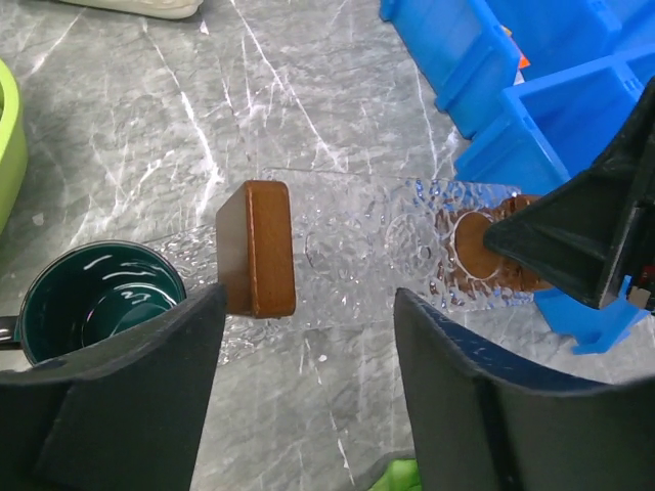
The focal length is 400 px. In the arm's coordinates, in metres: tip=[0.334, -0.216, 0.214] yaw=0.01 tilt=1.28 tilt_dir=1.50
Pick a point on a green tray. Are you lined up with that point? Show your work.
Green tray: at (16, 152)
Going straight down, the gripper lands at: (298, 308)
Gap right in the image ~ -0.184 m
Gap up in the image ~ 0.124 m
Image right, in the arm's axes = (cos(yaw), sin(yaw)) = (cos(0.01), sin(0.01)) = (1.000, 0.010)
Image up, in the arm's axes = (-sin(yaw), cos(yaw)) = (-0.010, 1.000)
Move = gap right * image right + gap up * image up = -0.184 * (1.000, 0.010) + 0.124 * (-0.010, 1.000) = (-0.185, 0.122) m
Target = tip + move = (0.334, -0.216) + (-0.185, 0.122) = (0.149, -0.094) m
Distance to move = sqrt((-0.185)**2 + 0.122**2) = 0.222 m
Lined up (within 0.02 m)? 0.222 >= 0.02, so no
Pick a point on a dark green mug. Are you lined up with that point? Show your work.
Dark green mug: at (107, 286)
Going straight down, the gripper lands at: (298, 308)
Gap right in the image ~ -0.114 m
Gap up in the image ~ 0.040 m
Image right, in the arm's axes = (cos(yaw), sin(yaw)) = (cos(0.01), sin(0.01)) = (1.000, 0.010)
Image up, in the arm's axes = (-sin(yaw), cos(yaw)) = (-0.010, 1.000)
Move = gap right * image right + gap up * image up = -0.114 * (1.000, 0.010) + 0.040 * (-0.010, 1.000) = (-0.114, 0.039) m
Target = tip + move = (0.334, -0.216) + (-0.114, 0.039) = (0.220, -0.177) m
Distance to move = sqrt((-0.114)**2 + 0.039**2) = 0.120 m
Lined up (within 0.02 m)? 0.120 >= 0.02, so no
